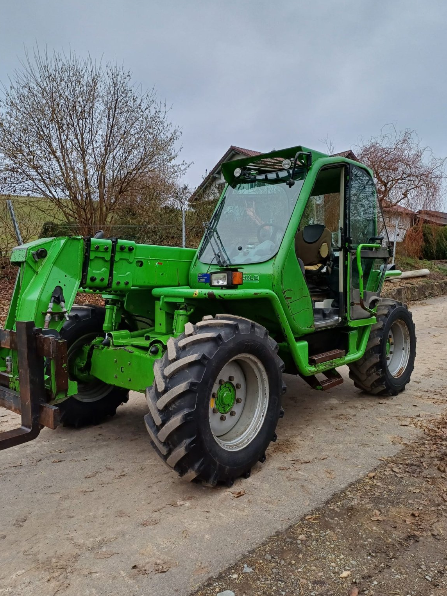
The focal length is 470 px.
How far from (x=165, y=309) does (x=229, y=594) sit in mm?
2283

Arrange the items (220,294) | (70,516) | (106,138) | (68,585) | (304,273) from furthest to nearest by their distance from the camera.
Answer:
(106,138) → (304,273) → (220,294) → (70,516) → (68,585)

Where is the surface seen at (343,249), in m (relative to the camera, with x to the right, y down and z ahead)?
(1.20, -0.48, 4.69)

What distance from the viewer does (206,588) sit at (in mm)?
2323

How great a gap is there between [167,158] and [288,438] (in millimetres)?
9255

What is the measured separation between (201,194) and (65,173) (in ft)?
12.8

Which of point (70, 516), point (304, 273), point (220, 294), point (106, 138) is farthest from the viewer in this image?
point (106, 138)

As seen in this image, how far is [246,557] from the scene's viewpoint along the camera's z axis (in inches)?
101

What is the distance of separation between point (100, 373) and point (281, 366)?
1.53m

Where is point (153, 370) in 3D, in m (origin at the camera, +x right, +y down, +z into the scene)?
(-0.49, 0.52, 3.30)

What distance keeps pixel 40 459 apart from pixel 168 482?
118cm

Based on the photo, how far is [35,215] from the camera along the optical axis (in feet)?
35.3

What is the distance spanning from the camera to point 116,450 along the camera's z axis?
3976mm

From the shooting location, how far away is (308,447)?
13.2 feet

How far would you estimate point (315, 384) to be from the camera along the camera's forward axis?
182 inches

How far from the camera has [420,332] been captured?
31.9 ft

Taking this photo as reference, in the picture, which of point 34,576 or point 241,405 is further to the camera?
point 241,405

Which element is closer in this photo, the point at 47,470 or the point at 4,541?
the point at 4,541

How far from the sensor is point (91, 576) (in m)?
2.42

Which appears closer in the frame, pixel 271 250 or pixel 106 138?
pixel 271 250

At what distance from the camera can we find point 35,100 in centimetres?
1027

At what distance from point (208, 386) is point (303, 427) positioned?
5.87 feet

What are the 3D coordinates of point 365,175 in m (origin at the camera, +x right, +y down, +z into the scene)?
(1.55, -1.33, 5.08)
